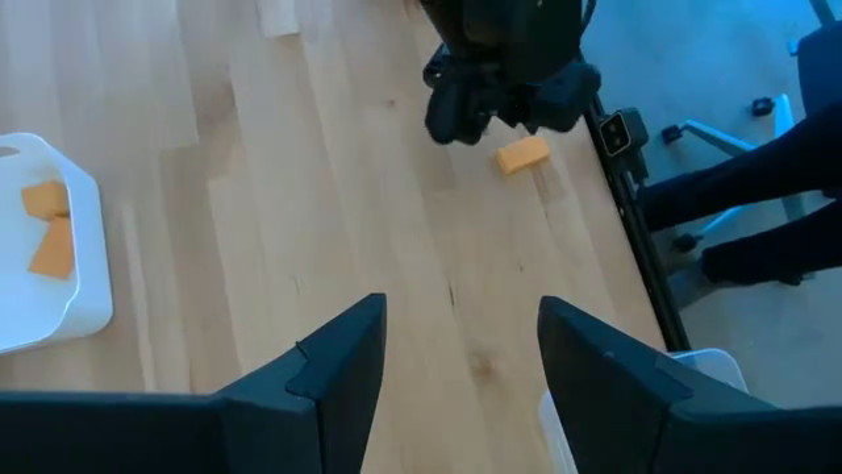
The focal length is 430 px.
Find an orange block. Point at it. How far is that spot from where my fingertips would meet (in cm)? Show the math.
Where the fingertips would meet: at (464, 316), depth ~ 11.0 cm
Orange block: at (45, 196), depth ~ 43.9 cm
Forward = object depth - fingertip depth = 43.9 - 11.0 = 32.9 cm
Right of the fingertips ~ -40.5 cm
Down from the fingertips ~ -6.6 cm
Distance = sqrt(forward**2 + right**2 + down**2) = sqrt(32.9**2 + (-40.5)**2 + (-6.6)**2) = 52.6 cm
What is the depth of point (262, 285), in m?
0.470
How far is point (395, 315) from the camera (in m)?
0.477
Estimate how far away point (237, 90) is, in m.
0.519
